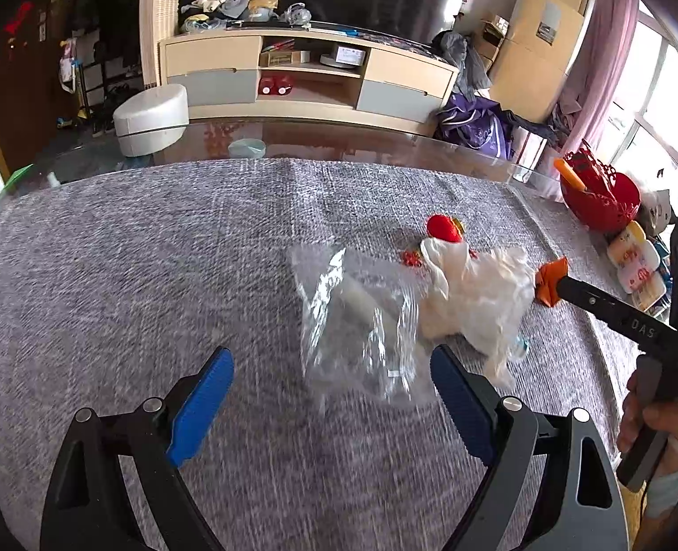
How much distance lies between pixel 410,364 and pixel 363,395, point to point, in millimeters? No need to be exact.
36 mm

Distance between pixel 239,289 and pixel 126,113 please
Measure in millimeters. No need to be exact.
1041 mm

Tell me if pixel 531,240 is nearer to the camera than 200 mm. (yes/no)
no

please estimate depth for pixel 239,289
Measure in millimeters. No need to be exact.
166 mm

camera distance: pixel 126,113 less than pixel 219,315? (yes/no)
no

depth of pixel 410,364
Measure in millimeters. No need to be exact.
159 mm

